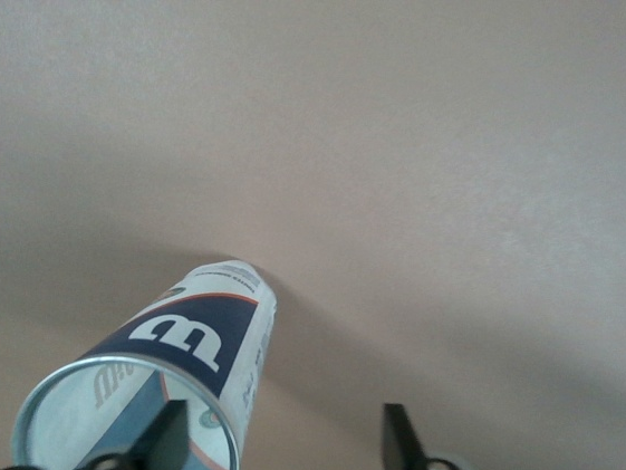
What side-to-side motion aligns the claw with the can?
left: 3.4 cm

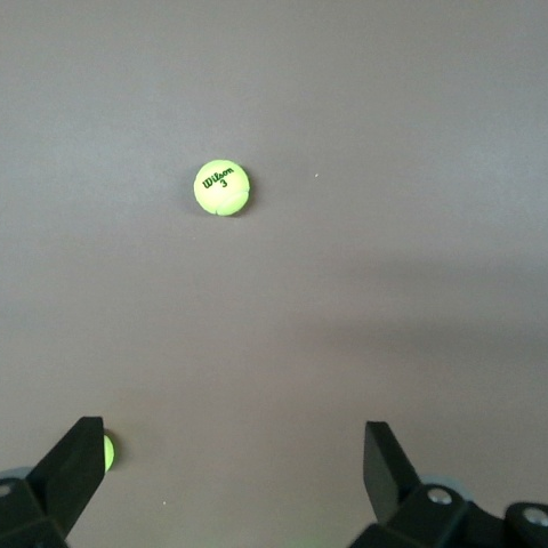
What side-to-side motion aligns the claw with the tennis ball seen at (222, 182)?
left: 3.9 cm

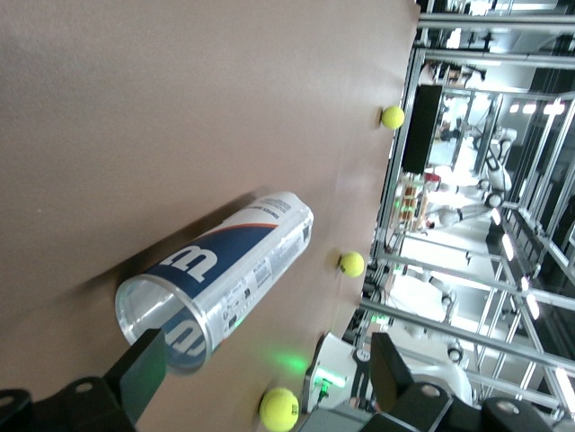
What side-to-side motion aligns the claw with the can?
left: 4.8 cm

